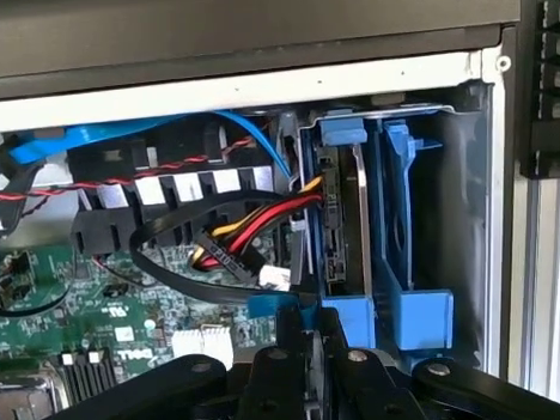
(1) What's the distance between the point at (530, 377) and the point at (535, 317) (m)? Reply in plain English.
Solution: The real-world distance between the point at (530, 377) and the point at (535, 317) is approximately 0.055 meters.
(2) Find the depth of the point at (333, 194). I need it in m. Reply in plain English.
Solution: From the viewpoint of this photo, the point at (333, 194) is 0.179 meters away.
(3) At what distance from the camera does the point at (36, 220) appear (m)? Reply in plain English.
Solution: The point at (36, 220) is at a depth of 0.350 meters.
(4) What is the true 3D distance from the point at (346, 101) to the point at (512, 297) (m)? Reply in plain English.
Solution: The point at (512, 297) lies at a distance from the point at (346, 101) of about 0.273 meters.
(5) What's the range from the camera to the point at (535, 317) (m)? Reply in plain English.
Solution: In this image, the depth of the point at (535, 317) is roughly 0.383 meters.
